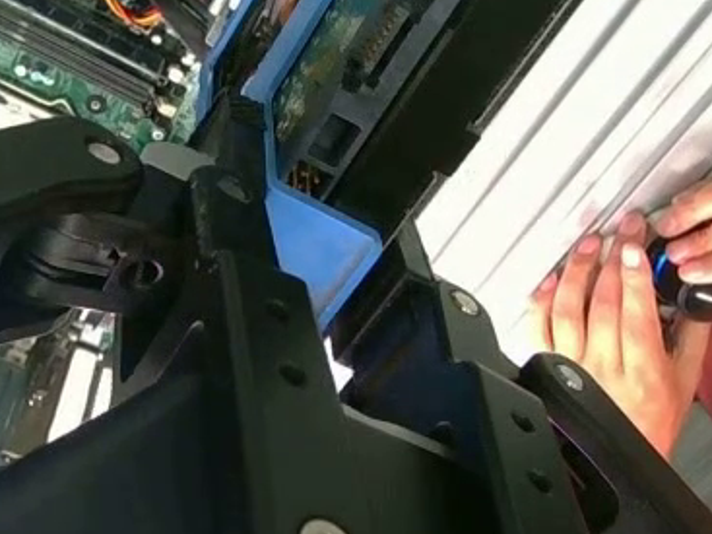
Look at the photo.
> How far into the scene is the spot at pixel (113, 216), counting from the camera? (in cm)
Maybe 11.0 centimetres.
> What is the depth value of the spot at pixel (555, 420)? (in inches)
Around 4.8 inches.
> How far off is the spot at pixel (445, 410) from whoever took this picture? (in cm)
11.0 centimetres from the camera.
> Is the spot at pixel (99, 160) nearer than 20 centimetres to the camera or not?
yep
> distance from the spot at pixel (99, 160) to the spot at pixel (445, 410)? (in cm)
Just about 6.0 centimetres.
